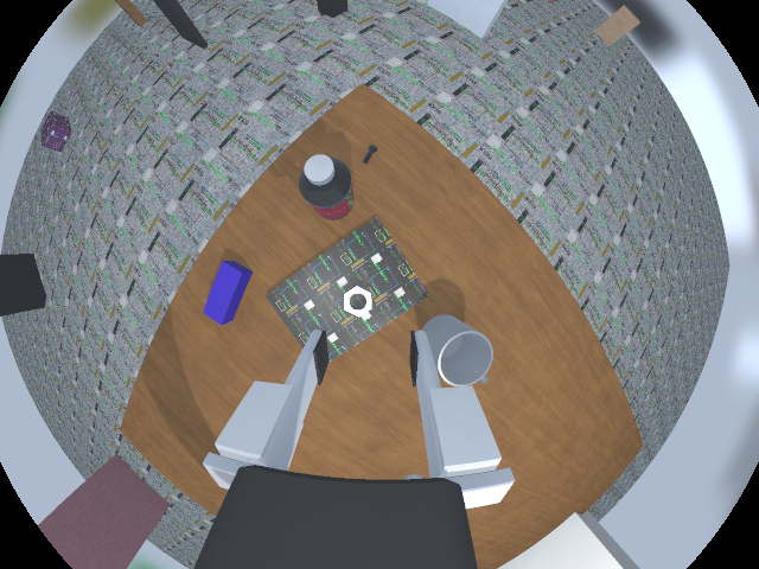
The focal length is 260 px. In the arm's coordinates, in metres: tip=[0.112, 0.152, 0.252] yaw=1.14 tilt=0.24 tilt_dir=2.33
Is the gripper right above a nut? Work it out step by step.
Nut: at (357, 311)
Going straight down, the gripper lands at: (365, 295)
Error right in the picture ≈ -0.011 m
Error up in the picture ≈ -0.019 m
Picture right, in the arm's axes = (cos(yaw), sin(yaw)) = (cos(1.14), sin(1.14)) = (0.418, 0.909)
Picture up, in the arm's axes = (-sin(yaw), cos(yaw)) = (-0.909, 0.418)
Move = error right · picture right + error up · picture up = -0.011 · (0.418, 0.909) + (-0.019) · (-0.909, 0.418) = (0.013, -0.018) m
New position = tip + move = (0.112, 0.152) + (0.013, -0.018) = (0.125, 0.134) m
Distance to move = √(0.013² + (-0.018)²) = 0.022 m
Lined up (within 0.02 m)? 0.022 ≥ 0.02, so no
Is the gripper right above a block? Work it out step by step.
Block: at (227, 292)
Going straight down, the gripper lands at: (365, 295)
Error right in the picture ≈ -0.207 m
Error up in the picture ≈ 0.009 m
Picture right, in the arm's axes = (cos(yaw), sin(yaw)) = (cos(1.14), sin(1.14)) = (0.418, 0.909)
Picture up, in the arm's axes = (-sin(yaw), cos(yaw)) = (-0.909, 0.418)
Move = error right · picture right + error up · picture up = -0.207 · (0.418, 0.909) + 0.009 · (-0.909, 0.418) = (-0.095, -0.184) m
New position = tip + move = (0.112, 0.152) + (-0.095, -0.184) = (0.017, -0.032) m
Distance to move = √((-0.095)² + (-0.184)²) = 0.207 m
Lined up (within 0.02 m)? 0.207 ≥ 0.02, so no
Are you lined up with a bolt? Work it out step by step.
Bolt: at (370, 153)
Going straight down, the gripper lands at: (365, 295)
Error right in the picture ≈ 0.009 m
Error up in the picture ≈ 0.219 m
Picture right, in the arm's axes = (cos(yaw), sin(yaw)) = (cos(1.14), sin(1.14)) = (0.418, 0.909)
Picture up, in the arm's axes = (-sin(yaw), cos(yaw)) = (-0.909, 0.418)
Move = error right · picture right + error up · picture up = 0.009 · (0.418, 0.909) + 0.219 · (-0.909, 0.418) = (-0.195, 0.100) m
New position = tip + move = (0.112, 0.152) + (-0.195, 0.100) = (-0.083, 0.252) m
Distance to move = √((-0.195)² + 0.100²) = 0.219 m
Lined up (within 0.02 m)? 0.219 ≥ 0.02, so no
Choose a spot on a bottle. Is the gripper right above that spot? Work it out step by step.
Bottle: at (327, 186)
Going straight down, the gripper lands at: (365, 295)
Error right in the picture ≈ -0.040 m
Error up in the picture ≈ 0.130 m
Picture right, in the arm's axes = (cos(yaw), sin(yaw)) = (cos(1.14), sin(1.14)) = (0.418, 0.909)
Picture up, in the arm's axes = (-sin(yaw), cos(yaw)) = (-0.909, 0.418)
Move = error right · picture right + error up · picture up = -0.040 · (0.418, 0.909) + 0.130 · (-0.909, 0.418) = (-0.135, 0.018) m
New position = tip + move = (0.112, 0.152) + (-0.135, 0.018) = (-0.023, 0.170) m
Distance to move = √((-0.135)² + 0.018²) = 0.136 m
Lined up (within 0.02 m)? 0.136 ≥ 0.02, so no
